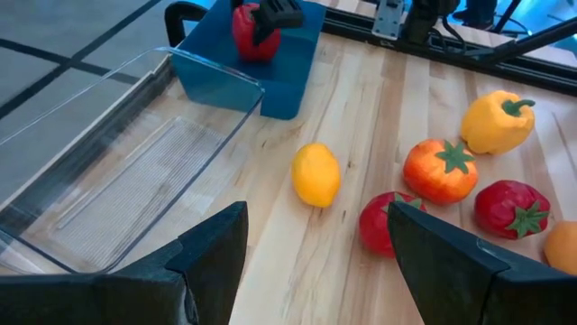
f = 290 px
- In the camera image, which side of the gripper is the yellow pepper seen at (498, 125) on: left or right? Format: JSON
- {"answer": "right"}
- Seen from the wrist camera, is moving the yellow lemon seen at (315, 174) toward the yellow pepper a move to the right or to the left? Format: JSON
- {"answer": "right"}
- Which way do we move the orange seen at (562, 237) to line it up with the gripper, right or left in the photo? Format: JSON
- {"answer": "left"}
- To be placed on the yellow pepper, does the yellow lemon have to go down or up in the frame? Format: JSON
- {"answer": "up"}
